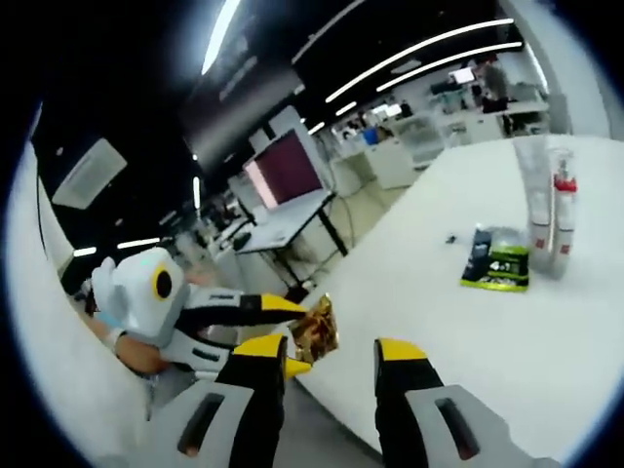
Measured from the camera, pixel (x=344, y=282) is 446 millimeters away.
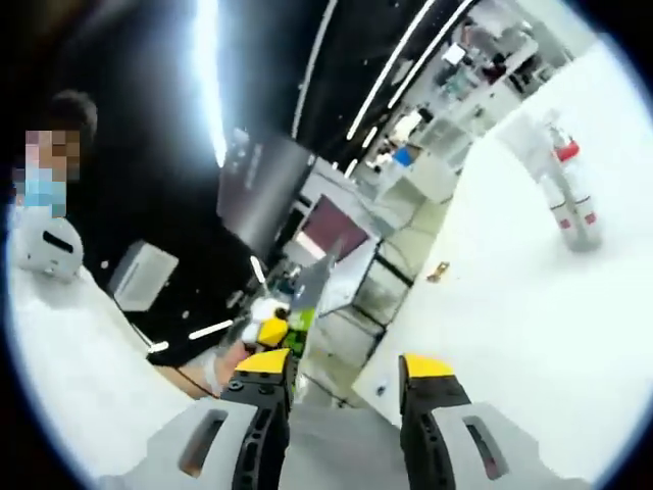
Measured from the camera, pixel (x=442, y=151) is 1683 millimeters away.
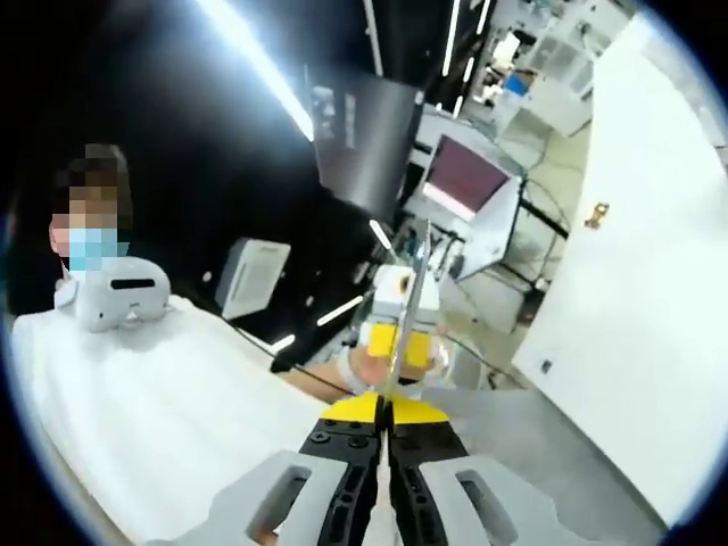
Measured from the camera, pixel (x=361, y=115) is 523 millimeters away.
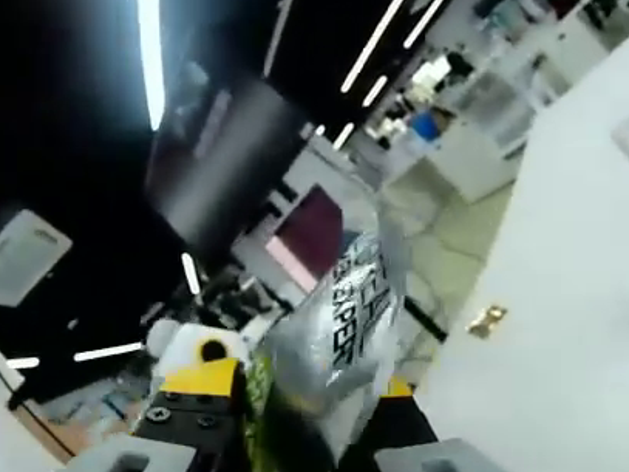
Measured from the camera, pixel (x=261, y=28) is 2603 millimeters away.
